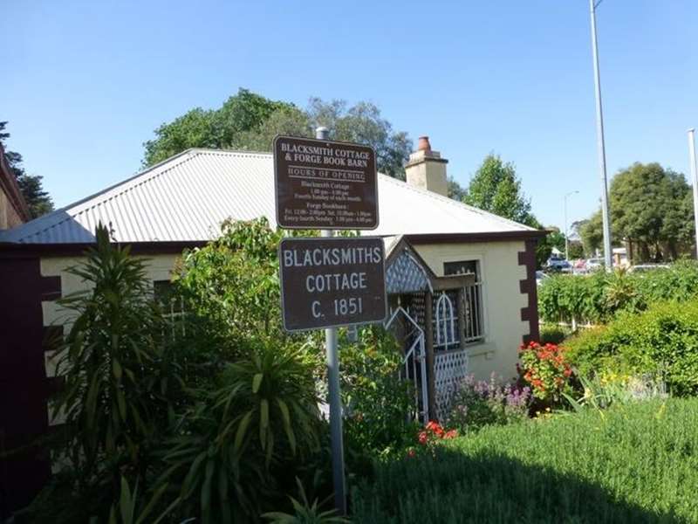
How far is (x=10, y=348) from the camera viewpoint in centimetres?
600

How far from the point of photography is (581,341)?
8531 millimetres

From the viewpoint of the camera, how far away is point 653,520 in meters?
2.60

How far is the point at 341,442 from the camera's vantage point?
10.4ft

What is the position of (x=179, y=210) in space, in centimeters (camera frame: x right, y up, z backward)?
(-246, 75, -809)

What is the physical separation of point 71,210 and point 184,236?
161 centimetres

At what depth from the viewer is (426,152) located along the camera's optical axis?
40.2ft

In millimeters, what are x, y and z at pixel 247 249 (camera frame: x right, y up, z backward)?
(-998, 124, -5473)

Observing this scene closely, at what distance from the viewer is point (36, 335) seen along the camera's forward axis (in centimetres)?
620

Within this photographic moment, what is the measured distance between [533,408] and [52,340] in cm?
666

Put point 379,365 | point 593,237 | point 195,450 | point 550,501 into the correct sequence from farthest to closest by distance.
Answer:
point 593,237 > point 379,365 > point 195,450 > point 550,501

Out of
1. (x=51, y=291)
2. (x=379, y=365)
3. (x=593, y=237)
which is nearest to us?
(x=379, y=365)

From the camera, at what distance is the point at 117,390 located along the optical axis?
4.17 m

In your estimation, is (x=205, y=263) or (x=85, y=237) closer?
(x=205, y=263)

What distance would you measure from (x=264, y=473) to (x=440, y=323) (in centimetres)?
564

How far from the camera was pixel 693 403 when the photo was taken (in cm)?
476

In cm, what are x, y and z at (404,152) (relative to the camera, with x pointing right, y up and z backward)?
(402, 795, -4050)

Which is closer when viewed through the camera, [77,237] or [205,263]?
[205,263]

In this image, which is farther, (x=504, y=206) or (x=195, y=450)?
(x=504, y=206)

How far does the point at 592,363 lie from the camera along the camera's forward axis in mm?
8227

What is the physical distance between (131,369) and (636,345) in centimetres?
674

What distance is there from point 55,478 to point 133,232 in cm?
293

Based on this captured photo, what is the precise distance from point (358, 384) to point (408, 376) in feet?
8.47
